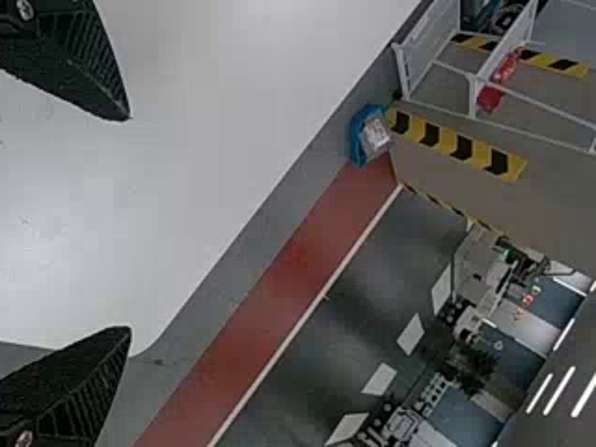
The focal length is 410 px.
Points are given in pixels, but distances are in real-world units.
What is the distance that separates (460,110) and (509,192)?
0.504m

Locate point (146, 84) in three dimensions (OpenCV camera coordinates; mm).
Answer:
(-116, -106, 305)

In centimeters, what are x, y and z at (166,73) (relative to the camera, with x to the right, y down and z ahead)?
(-10.3, -11.8, 31.4)

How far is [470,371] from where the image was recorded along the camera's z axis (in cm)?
1244.3

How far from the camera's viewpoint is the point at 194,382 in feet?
7.175

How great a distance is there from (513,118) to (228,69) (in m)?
2.146

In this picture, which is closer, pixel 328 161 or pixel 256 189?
pixel 256 189

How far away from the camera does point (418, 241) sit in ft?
14.175

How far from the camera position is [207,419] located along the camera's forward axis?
99.69 inches

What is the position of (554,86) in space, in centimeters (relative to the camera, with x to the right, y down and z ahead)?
(132.5, -71.0, 209.5)

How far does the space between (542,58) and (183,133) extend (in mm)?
2421

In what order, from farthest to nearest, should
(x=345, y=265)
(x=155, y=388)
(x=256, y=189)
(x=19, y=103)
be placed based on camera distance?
(x=345, y=265)
(x=155, y=388)
(x=256, y=189)
(x=19, y=103)

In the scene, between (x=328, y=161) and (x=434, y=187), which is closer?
(x=328, y=161)

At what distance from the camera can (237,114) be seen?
15.36 inches

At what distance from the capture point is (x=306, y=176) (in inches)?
80.05

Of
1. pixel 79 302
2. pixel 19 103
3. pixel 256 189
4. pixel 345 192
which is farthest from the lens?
pixel 345 192

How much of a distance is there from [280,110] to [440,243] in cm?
510.6

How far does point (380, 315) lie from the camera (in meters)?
4.650

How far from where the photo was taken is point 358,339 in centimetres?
439.7

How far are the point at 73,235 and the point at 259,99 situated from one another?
0.695ft

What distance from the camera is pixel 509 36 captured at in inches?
73.21

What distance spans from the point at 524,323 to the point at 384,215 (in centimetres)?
983.7

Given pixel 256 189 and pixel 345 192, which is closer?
pixel 256 189
